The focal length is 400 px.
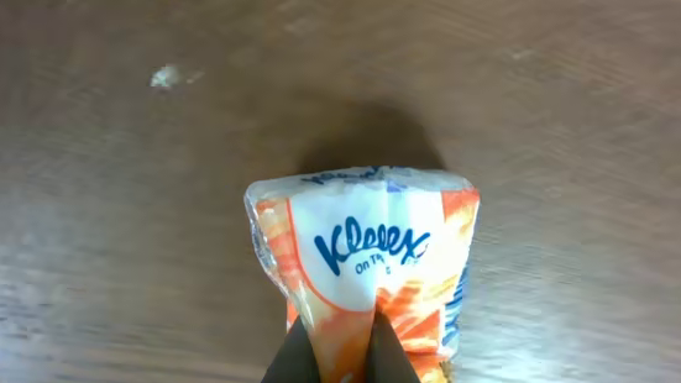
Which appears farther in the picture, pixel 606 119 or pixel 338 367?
pixel 606 119

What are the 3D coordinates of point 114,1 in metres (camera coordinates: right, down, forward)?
(-0.051, -0.043, 0.090)

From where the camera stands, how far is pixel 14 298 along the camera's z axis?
10.5 cm

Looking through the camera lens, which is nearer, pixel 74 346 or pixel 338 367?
pixel 338 367

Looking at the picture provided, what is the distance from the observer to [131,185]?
0.100 metres

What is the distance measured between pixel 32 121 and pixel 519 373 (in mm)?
151

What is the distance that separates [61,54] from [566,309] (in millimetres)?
151

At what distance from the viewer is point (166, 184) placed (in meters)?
0.101

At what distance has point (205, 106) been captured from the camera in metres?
0.097

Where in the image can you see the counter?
(73, 216)

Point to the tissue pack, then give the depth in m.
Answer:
(362, 246), 0.074 m

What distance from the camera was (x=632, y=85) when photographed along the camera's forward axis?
10.4cm

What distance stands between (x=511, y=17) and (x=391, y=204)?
0.059 metres

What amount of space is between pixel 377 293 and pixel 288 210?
2.4 cm

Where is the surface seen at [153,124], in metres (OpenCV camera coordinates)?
(-0.045, -0.016, 0.097)

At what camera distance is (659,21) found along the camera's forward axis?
101 mm

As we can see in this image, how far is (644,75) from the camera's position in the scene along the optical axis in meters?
0.104

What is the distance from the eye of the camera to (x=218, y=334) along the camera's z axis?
4.41 inches

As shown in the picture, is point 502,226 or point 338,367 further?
point 502,226
